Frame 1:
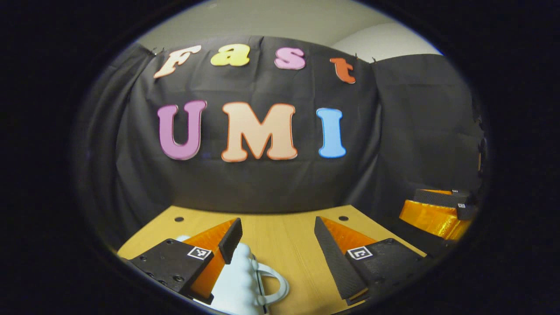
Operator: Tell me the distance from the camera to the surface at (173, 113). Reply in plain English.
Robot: The surface at (173, 113) appears at a camera distance of 0.513 m.
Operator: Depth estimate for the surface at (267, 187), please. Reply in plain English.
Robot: From where the picture was taken, the surface at (267, 187) is about 0.685 m away.
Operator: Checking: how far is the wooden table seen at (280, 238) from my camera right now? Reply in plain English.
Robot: Judging by eye, the wooden table seen at (280, 238) is 0.487 m from the camera.
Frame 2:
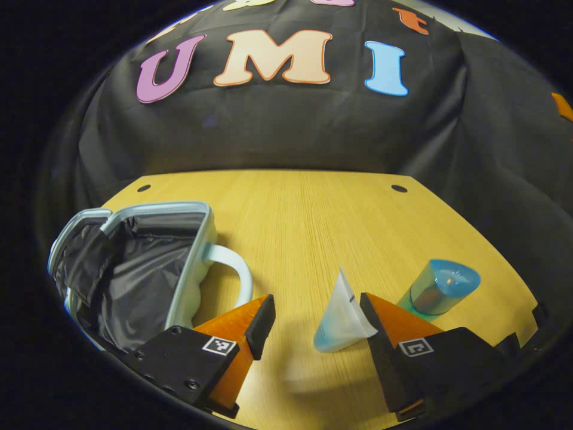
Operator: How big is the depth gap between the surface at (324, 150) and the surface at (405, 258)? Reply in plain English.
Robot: Relative to the surface at (405, 258), the surface at (324, 150) is further back by 0.323 m.
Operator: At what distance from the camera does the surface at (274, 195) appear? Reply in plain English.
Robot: The camera sees the surface at (274, 195) at a depth of 0.472 m.
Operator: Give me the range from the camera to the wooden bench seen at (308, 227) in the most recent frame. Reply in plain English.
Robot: The wooden bench seen at (308, 227) in the most recent frame appears at a camera distance of 0.357 m.
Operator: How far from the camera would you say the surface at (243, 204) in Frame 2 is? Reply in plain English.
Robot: Relative to the camera, the surface at (243, 204) in Frame 2 sits at a depth of 0.437 m.
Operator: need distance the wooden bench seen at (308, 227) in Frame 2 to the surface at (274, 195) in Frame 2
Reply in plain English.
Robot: Between the wooden bench seen at (308, 227) in Frame 2 and the surface at (274, 195) in Frame 2, the distance is 0.159 m.
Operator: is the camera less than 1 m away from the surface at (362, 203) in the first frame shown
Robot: Yes.
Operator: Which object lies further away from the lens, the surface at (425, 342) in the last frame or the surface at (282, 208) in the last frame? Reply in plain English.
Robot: Of the surface at (425, 342) in the last frame and the surface at (282, 208) in the last frame, the camera is farther from the surface at (282, 208) in the last frame.
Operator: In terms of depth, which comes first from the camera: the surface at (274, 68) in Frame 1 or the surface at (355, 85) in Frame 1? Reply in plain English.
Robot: Measured from the camera, the closer of the surface at (274, 68) in Frame 1 and the surface at (355, 85) in Frame 1 is the surface at (274, 68) in Frame 1.
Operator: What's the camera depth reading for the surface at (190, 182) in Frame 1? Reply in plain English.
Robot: Judging by eye, the surface at (190, 182) in Frame 1 is 0.612 m from the camera.
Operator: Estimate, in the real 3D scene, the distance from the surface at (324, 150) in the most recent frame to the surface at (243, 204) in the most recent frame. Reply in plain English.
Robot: Going straight from the surface at (324, 150) in the most recent frame to the surface at (243, 204) in the most recent frame covers 0.347 m.
